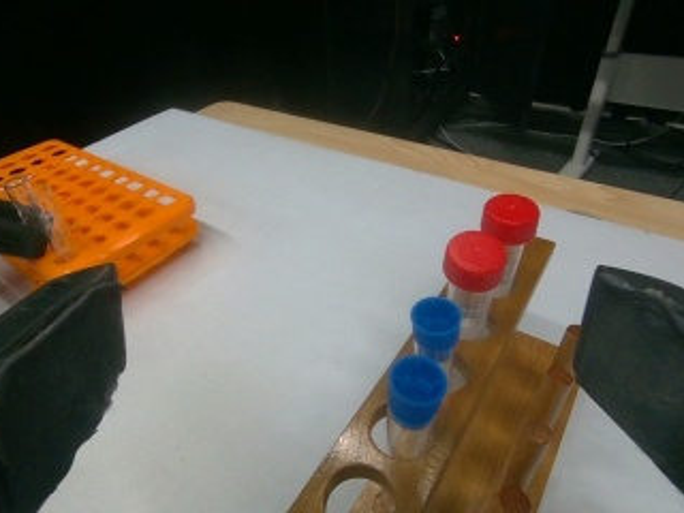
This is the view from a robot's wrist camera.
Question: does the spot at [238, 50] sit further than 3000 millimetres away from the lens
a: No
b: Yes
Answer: a

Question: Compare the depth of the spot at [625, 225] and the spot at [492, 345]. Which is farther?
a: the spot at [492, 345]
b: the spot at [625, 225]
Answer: b

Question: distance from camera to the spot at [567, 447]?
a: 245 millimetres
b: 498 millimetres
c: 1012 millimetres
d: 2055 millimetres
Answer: a

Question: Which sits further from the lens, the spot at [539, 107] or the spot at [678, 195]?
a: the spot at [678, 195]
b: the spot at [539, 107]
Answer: b

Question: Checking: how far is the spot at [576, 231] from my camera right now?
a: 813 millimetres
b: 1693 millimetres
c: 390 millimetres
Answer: c

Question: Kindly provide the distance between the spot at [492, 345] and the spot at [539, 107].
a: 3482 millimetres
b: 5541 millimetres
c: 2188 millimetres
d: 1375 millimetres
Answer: c

